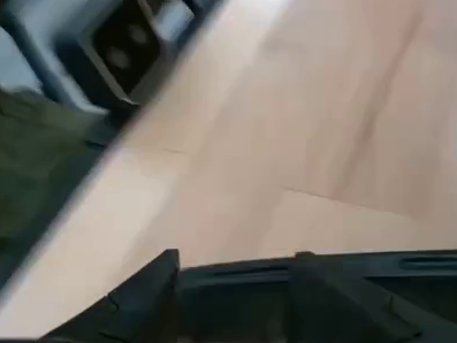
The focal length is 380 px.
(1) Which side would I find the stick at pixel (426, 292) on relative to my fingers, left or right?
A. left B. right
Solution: B. right
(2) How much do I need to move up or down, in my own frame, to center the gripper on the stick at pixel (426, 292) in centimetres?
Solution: Down: 0.5 cm
